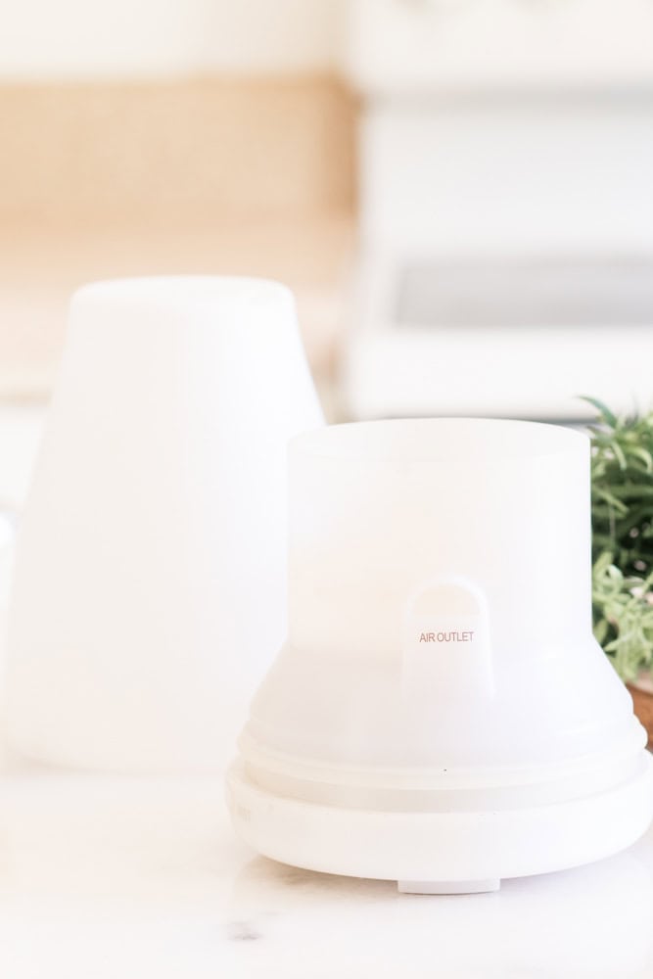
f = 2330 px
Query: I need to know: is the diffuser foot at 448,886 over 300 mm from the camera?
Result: yes
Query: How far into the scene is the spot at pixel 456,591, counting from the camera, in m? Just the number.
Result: 0.520
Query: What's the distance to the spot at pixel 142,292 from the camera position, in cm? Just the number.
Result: 63.5
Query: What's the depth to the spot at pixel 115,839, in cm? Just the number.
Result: 57.2
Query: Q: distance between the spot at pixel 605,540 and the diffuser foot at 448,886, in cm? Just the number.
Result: 15.5
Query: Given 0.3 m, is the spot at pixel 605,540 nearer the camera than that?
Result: no
